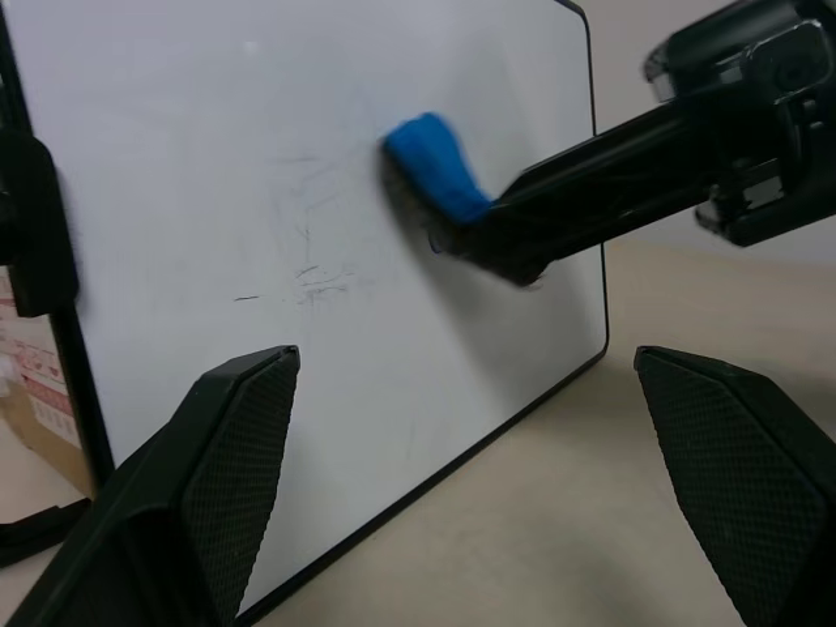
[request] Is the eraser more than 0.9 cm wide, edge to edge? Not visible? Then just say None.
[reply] Yes.
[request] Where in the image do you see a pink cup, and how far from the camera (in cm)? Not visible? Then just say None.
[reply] None
